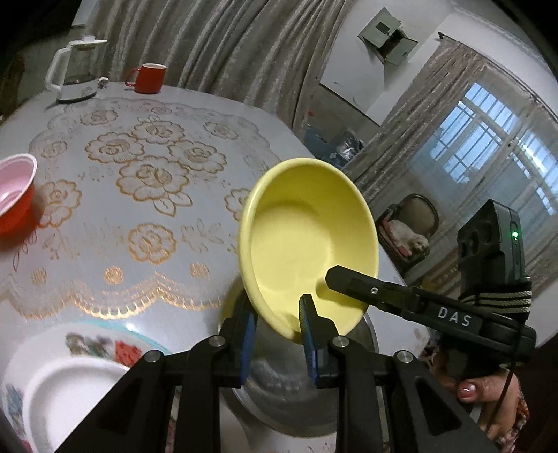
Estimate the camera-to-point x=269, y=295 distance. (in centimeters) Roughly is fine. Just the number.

14

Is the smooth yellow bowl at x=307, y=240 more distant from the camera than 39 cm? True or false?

False.

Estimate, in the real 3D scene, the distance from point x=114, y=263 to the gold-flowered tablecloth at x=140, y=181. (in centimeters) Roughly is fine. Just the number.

13

